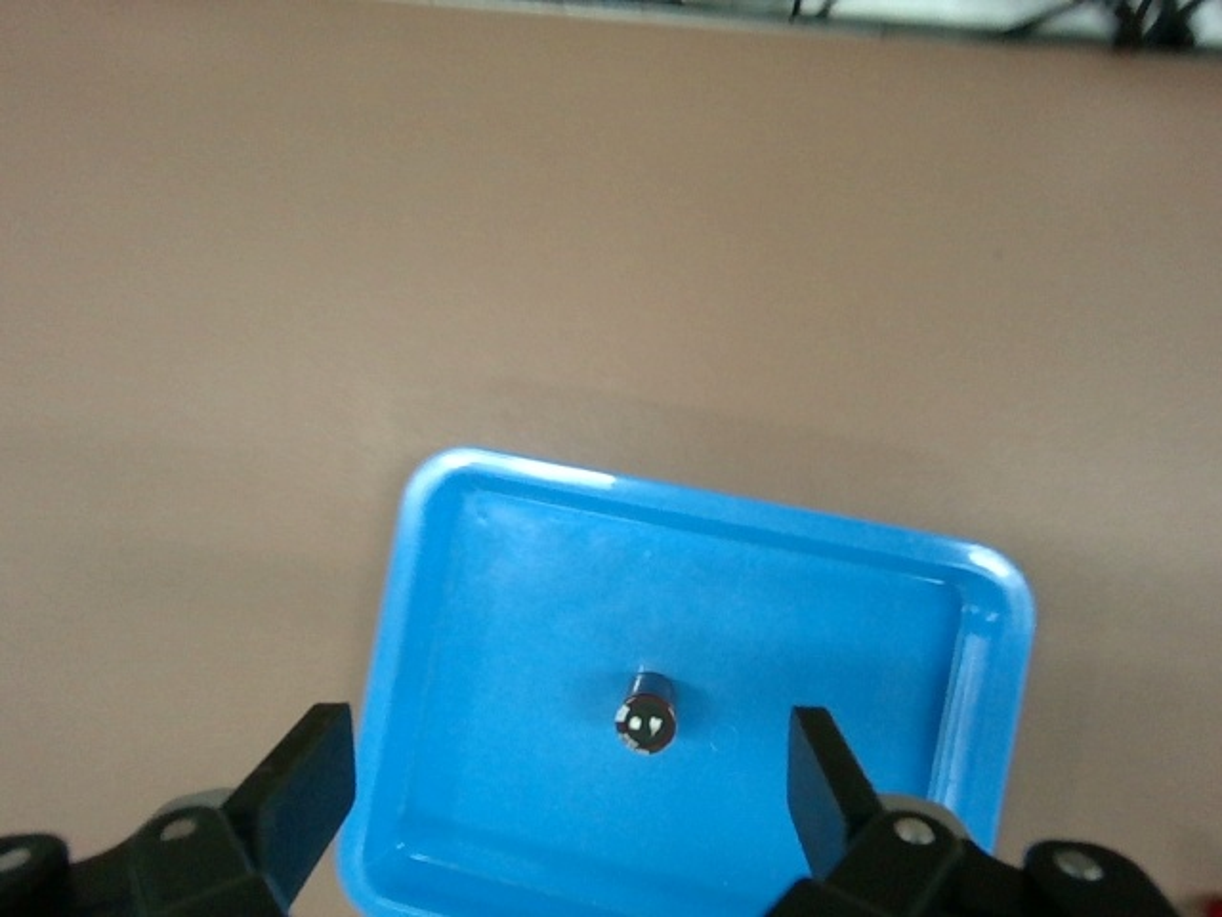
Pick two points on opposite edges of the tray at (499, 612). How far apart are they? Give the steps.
Actual span ≈ 33.8 cm
Edges: (369, 673), (1004, 788)
Span in pixels = sqrt((1004 - 369)^2 + (788 - 673)^2) = 645 px
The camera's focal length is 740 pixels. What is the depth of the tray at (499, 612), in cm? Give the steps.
Depth = focal length * actual span / span in pixels = 740 * 33.8 / 645 = 38.8 cm
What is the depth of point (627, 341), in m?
0.42
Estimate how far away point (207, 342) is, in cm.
44.8
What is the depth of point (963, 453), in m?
0.40
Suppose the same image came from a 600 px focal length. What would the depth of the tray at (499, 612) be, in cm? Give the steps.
Depth = focal length * actual span / span in pixels = 600 * 33.8 / 645 = 31.4 cm
